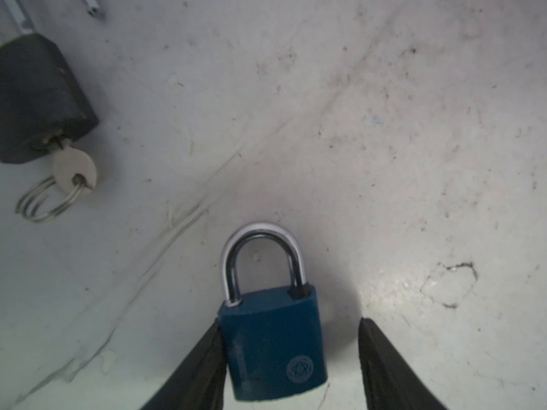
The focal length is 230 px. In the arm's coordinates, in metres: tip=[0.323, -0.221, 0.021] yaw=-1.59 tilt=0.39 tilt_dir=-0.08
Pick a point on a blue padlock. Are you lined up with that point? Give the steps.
Blue padlock: at (272, 341)
Spot straight below the gripper: (294, 335)
Gap right in the picture ≈ -0.008 m
Gap up in the picture ≈ 0.006 m, after correcting for the viewing angle (in raw pixels, the point is below the landing spot)
Picture right, in the arm's axes = (cos(yaw), sin(yaw)) = (cos(-1.59), sin(-1.59)) = (-0.019, -1.000)
Picture up, in the arm's axes = (-sin(yaw), cos(yaw)) = (1.000, -0.019)
Move = gap right * picture right + gap up * picture up = -0.008 * (-0.019, -1.000) + 0.006 * (1.000, -0.019) = (0.006, 0.008) m
Goal = tip + move = (0.323, -0.221) + (0.006, 0.008) = (0.329, -0.213) m
Length of the move = sqrt(0.006^2 + 0.008^2) = 0.010 m
Lined up (within 0.02 m)? 0.010 < 0.02, so yes
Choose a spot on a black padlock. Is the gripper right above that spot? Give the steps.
Black padlock: at (27, 96)
Spot straight below the gripper: (294, 335)
Gap right in the picture ≈ -0.088 m
Gap up in the picture ≈ 0.085 m
Picture right, in the arm's axes = (cos(yaw), sin(yaw)) = (cos(-1.59), sin(-1.59)) = (-0.019, -1.000)
Picture up, in the arm's axes = (-sin(yaw), cos(yaw)) = (1.000, -0.019)
Move = gap right * picture right + gap up * picture up = -0.088 * (-0.019, -1.000) + 0.085 * (1.000, -0.019) = (0.087, 0.086) m
Goal = tip + move = (0.323, -0.221) + (0.087, 0.086) = (0.410, -0.135) m
Length of the move = sqrt(0.087^2 + 0.086^2) = 0.122 m
Lined up (within 0.02 m)? 0.122 >= 0.02, so no
